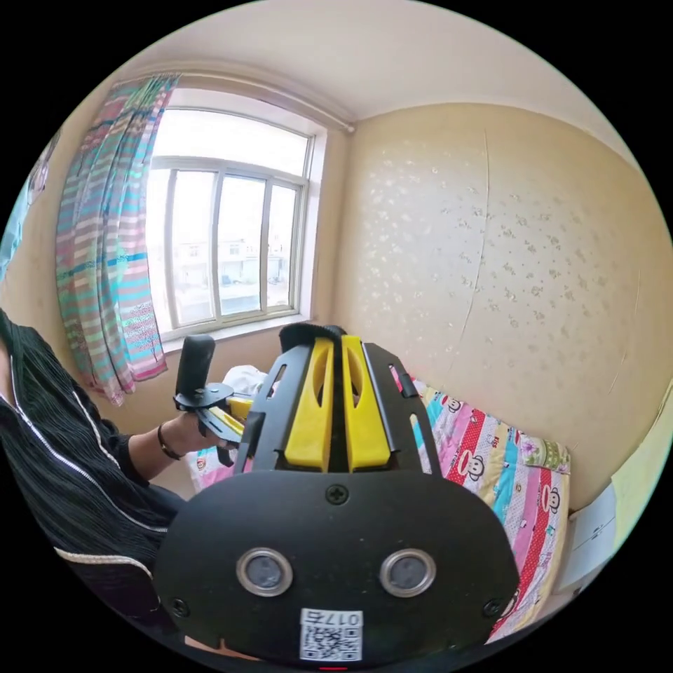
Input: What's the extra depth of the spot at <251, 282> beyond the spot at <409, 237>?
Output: by 1.0ft
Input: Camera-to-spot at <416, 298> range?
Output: I'd estimate 5.1ft.
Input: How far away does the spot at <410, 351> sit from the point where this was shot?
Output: Depth: 5.6ft.
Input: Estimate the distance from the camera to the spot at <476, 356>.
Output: Estimated at 4.2ft.
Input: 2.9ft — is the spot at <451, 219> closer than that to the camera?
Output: No.
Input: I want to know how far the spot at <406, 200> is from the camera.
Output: About 4.5ft.
